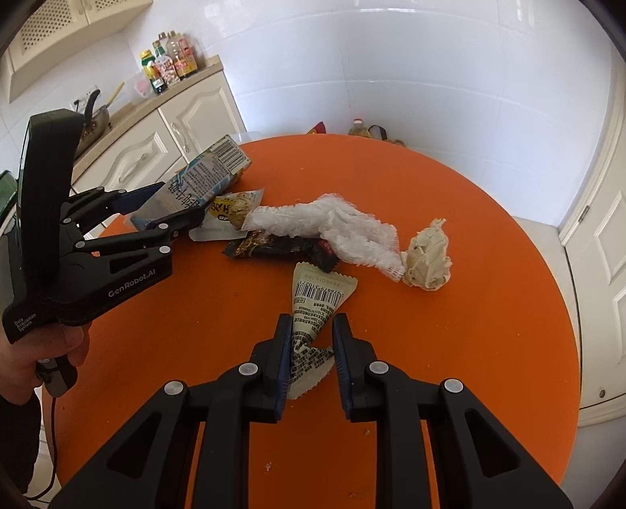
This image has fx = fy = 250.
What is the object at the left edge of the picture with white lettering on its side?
It is a black hand-held gripper.

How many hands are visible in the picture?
There is one hand visible.

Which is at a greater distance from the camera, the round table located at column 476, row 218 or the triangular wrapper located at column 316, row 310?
the round table

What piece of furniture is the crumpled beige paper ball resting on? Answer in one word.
Table

